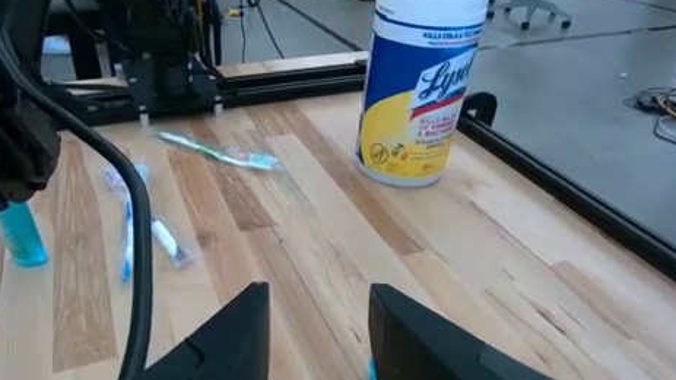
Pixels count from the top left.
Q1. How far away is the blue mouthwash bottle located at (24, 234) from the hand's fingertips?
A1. 0.384 metres.

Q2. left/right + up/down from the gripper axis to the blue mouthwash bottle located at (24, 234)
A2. Left: 0.232 metres, then down: 0.100 metres.

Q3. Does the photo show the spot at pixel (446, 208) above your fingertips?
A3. Yes.

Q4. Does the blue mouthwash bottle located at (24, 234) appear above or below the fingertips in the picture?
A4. Above.

